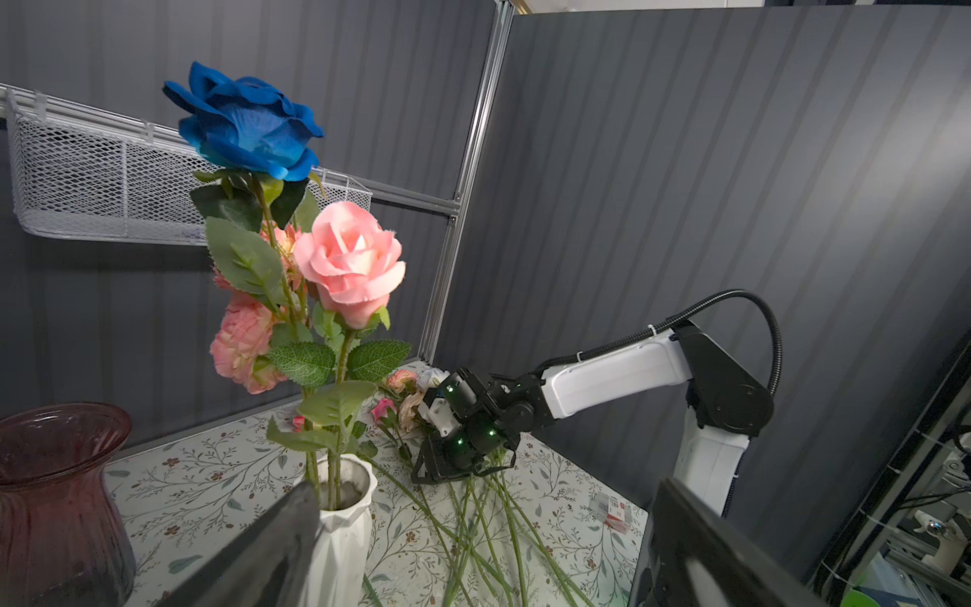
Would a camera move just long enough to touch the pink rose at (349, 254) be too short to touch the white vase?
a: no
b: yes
b
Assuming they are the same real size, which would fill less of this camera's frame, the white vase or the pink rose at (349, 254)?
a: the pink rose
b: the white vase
b
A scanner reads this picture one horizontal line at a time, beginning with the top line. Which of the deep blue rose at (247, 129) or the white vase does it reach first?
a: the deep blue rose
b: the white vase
a
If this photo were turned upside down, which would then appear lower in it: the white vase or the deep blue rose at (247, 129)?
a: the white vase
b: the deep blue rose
b
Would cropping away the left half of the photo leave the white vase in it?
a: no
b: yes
a
